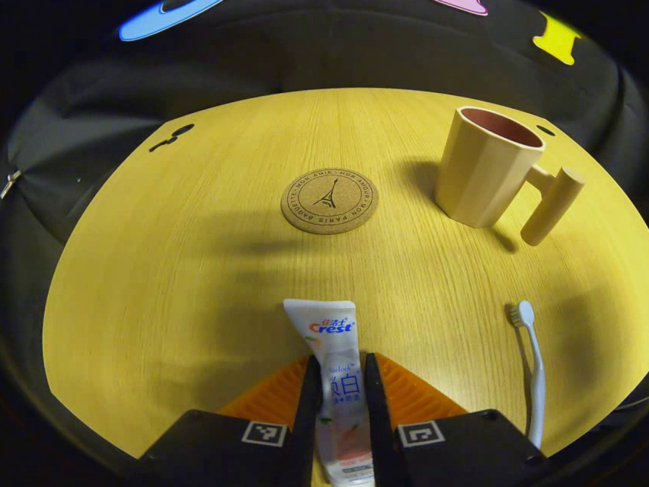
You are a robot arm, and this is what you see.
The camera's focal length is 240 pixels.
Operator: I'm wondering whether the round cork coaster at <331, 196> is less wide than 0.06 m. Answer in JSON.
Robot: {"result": false}
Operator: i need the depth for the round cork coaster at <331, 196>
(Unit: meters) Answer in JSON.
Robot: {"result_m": 0.221}
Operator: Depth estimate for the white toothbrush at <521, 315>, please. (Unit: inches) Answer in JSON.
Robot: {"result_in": 5.5}
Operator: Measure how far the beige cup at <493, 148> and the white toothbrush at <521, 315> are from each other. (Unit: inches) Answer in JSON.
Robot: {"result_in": 5.4}
